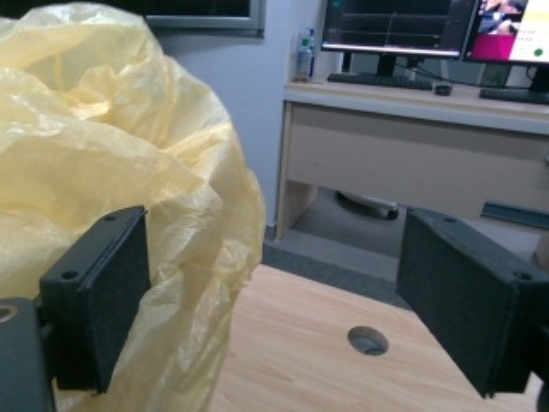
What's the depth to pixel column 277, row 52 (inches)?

Looks like 57 inches.

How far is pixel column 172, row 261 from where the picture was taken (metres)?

0.11 metres, roughly.

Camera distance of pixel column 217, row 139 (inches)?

It's 6 inches away.

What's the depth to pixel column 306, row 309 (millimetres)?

517 millimetres.

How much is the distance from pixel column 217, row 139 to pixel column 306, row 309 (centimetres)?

About 41 centimetres apart.

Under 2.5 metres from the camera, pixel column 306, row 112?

Yes

